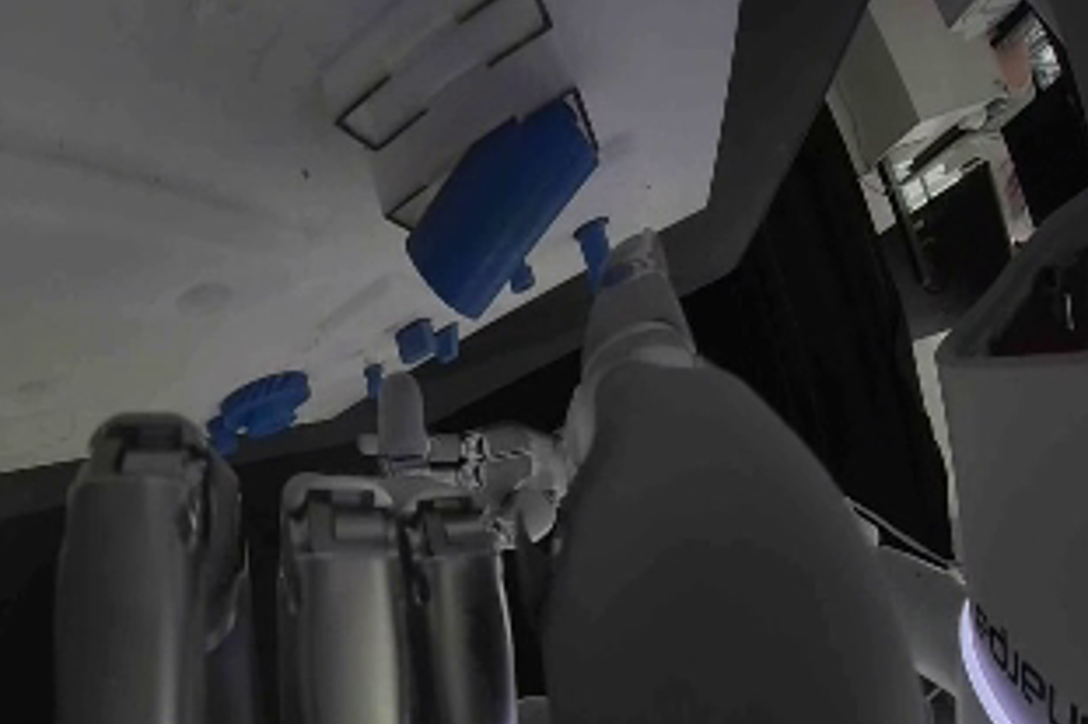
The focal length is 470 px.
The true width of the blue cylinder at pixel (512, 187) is 3cm.
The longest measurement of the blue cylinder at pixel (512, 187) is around 6cm.
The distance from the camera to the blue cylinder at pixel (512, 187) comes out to 13cm.
